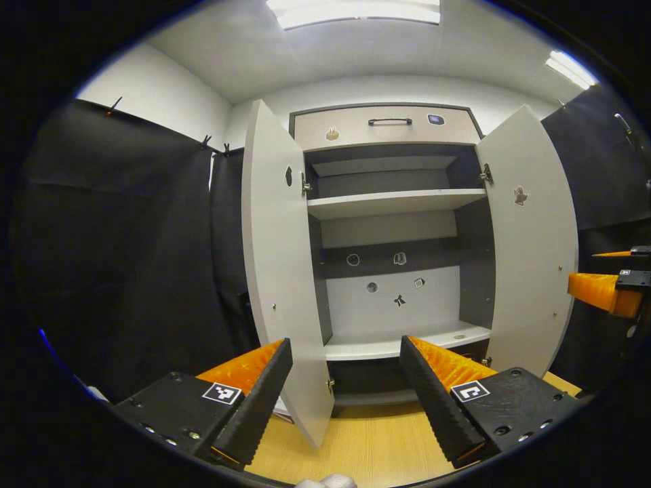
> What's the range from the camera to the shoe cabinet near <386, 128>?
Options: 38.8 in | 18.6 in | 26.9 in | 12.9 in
18.6 in
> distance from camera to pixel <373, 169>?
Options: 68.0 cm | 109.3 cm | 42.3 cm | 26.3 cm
68.0 cm
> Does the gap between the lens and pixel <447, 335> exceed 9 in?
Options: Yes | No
Yes
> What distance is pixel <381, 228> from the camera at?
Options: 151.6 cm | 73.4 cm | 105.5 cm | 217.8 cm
73.4 cm
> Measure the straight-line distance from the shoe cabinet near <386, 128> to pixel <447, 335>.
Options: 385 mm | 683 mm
683 mm
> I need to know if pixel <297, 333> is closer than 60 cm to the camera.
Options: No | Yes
Yes
